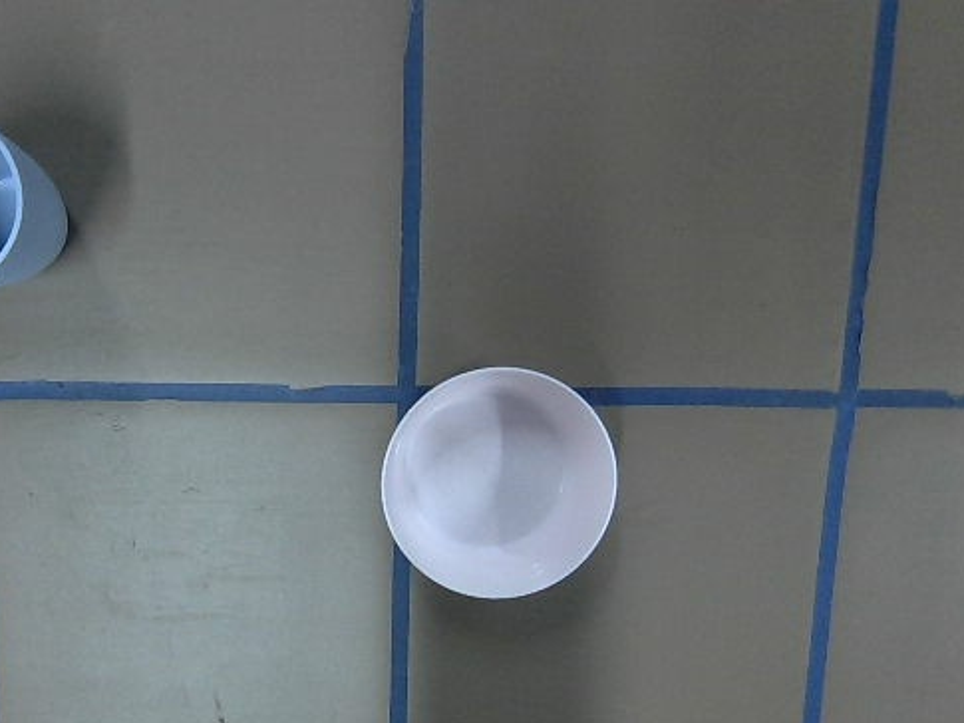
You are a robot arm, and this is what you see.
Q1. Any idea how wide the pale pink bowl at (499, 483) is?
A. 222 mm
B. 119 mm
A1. B

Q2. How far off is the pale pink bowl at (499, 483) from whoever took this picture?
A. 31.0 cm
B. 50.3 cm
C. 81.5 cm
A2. B

